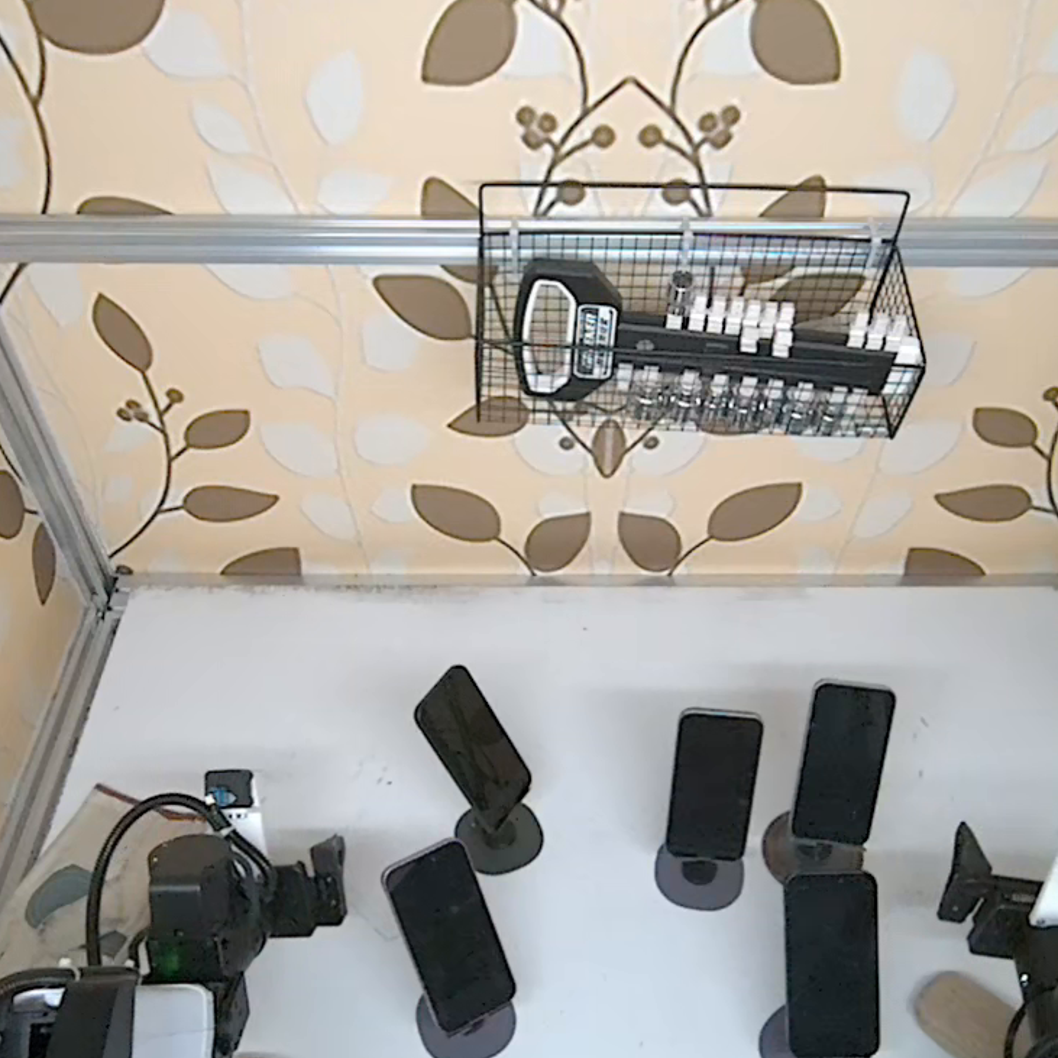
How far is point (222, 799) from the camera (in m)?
0.823
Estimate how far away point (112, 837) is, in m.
0.833
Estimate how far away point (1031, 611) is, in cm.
120.6
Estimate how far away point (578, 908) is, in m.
0.995
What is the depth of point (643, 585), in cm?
124.8
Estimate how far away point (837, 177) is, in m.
0.904
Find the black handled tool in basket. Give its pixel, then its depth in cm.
(575, 337), 85.8 cm
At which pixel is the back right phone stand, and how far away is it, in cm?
(789, 854), 99.2 cm
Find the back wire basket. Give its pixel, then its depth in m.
(741, 310), 0.825 m
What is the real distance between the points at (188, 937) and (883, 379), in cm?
68.0
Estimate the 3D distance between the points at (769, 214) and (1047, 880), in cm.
59.4
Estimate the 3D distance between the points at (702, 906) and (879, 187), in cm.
63.7
